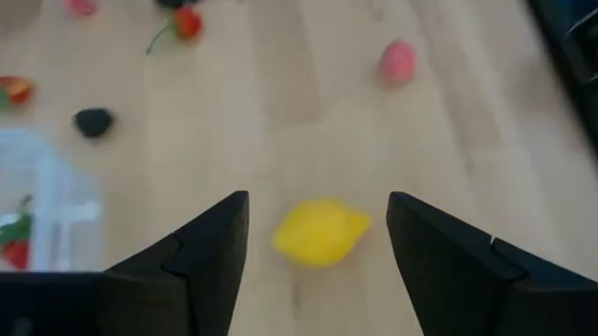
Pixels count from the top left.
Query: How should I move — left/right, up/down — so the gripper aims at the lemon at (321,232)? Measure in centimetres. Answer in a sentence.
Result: Relative to where the gripper currently aims, the lemon at (321,232) lies 1.6 cm to the right and 6.7 cm down.
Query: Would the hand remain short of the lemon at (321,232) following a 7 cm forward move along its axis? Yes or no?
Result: Yes
